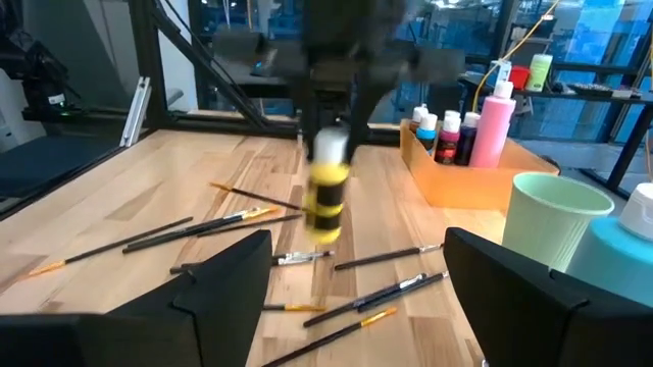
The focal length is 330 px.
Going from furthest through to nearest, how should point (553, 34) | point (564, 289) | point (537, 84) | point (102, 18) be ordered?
point (553, 34) > point (537, 84) > point (102, 18) > point (564, 289)

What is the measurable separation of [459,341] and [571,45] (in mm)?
4109

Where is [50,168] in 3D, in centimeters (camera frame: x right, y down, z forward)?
(-96.7, -4.9, 112.1)

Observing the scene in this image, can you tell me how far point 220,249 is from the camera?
362mm

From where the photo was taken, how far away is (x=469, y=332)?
28.4cm

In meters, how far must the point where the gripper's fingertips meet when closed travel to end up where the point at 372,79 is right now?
0.167

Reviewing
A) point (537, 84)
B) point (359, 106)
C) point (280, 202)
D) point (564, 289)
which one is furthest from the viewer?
point (537, 84)

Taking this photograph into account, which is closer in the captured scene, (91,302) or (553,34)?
(91,302)

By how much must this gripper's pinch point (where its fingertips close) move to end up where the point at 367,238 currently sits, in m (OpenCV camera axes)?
(0.033, 0.049, 0.294)

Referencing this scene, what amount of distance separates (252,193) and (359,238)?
0.587 feet

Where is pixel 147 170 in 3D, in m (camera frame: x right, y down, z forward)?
(-0.296, -0.019, 0.526)

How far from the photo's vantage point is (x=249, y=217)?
1.384 feet

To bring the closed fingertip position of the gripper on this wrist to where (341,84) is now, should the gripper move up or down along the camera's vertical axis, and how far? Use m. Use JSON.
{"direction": "up", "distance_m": 0.094}

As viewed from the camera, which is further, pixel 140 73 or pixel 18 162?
pixel 18 162

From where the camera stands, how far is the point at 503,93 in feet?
1.812

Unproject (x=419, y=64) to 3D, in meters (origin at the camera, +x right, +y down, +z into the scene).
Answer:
(0.064, -0.087, 0.243)

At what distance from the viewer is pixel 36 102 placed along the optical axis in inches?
27.09

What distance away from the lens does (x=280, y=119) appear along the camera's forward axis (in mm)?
841

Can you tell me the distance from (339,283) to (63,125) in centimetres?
75.0

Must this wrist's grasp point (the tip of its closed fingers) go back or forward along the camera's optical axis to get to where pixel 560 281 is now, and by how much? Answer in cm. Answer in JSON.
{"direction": "back", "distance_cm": 4.1}

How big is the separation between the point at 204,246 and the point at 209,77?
43.2 cm

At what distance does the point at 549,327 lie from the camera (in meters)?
0.063

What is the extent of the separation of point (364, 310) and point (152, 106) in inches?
24.64

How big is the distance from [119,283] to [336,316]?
0.665ft

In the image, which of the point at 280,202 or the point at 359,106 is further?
the point at 280,202

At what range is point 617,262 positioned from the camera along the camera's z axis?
174 millimetres

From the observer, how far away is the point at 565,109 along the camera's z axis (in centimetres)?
339.7
